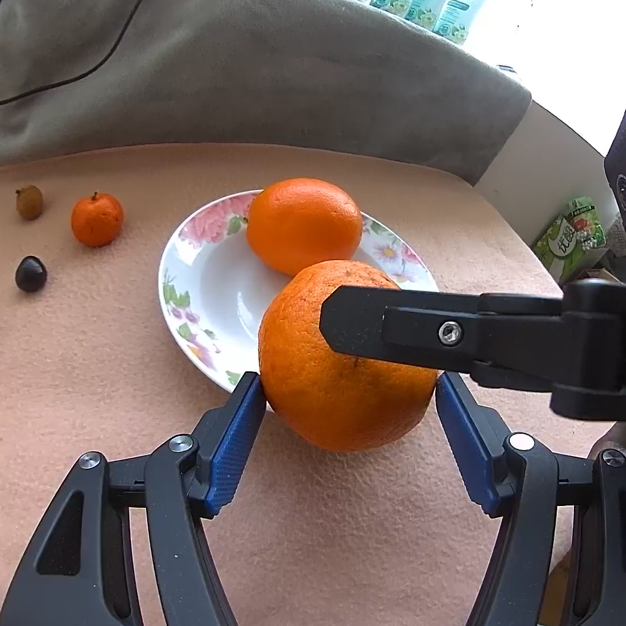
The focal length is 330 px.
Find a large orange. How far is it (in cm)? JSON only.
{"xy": [302, 224], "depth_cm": 19.1}
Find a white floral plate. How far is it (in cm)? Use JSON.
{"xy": [217, 290], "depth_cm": 19.1}
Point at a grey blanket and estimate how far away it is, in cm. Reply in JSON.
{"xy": [223, 55], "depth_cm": 21.5}
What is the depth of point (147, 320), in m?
0.170
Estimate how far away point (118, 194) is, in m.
0.221
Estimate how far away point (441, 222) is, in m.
0.363
